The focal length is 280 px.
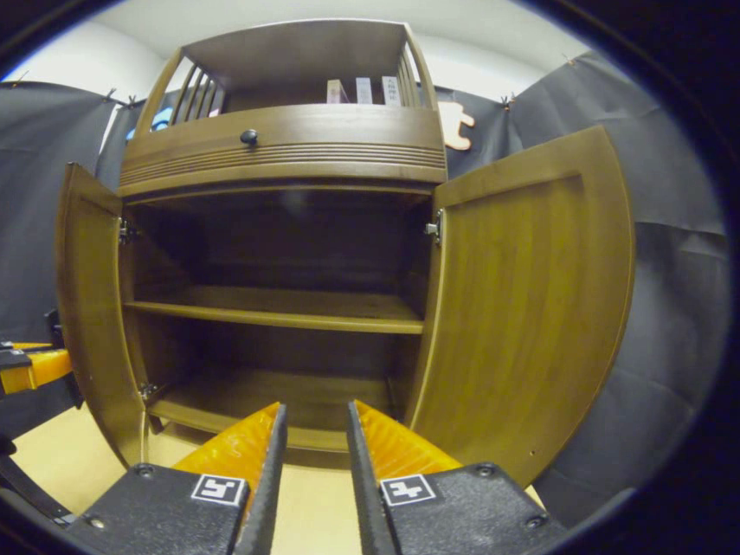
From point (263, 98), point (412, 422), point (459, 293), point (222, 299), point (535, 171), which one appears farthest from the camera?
point (263, 98)

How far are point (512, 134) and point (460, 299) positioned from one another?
118.7cm

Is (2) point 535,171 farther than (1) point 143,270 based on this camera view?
No

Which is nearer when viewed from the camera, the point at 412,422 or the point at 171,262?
the point at 412,422

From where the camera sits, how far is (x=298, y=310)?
44.9cm

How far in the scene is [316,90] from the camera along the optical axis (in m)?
0.633

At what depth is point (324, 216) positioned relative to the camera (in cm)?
67.8

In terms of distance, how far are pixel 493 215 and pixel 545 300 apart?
0.108 metres

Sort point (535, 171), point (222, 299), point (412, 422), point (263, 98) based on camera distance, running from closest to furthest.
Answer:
point (535, 171), point (412, 422), point (222, 299), point (263, 98)

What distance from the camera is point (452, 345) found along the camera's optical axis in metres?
0.321

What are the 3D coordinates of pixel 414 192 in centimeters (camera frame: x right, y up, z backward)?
(6.6, 13.4, -37.2)

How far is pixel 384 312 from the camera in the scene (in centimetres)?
47.8

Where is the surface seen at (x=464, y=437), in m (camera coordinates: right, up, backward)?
(0.117, -0.197, -0.253)

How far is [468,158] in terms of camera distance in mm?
978

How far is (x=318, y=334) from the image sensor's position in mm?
740

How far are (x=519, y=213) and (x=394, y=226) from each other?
498 millimetres

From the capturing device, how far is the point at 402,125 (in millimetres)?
349

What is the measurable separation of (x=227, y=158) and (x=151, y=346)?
1.533 feet

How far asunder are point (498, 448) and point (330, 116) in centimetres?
49.2

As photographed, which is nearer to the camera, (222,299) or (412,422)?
(412,422)

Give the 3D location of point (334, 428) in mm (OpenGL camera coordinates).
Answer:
(-60, -353, -495)

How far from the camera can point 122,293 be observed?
1.145ft

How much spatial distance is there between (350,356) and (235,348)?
342 mm
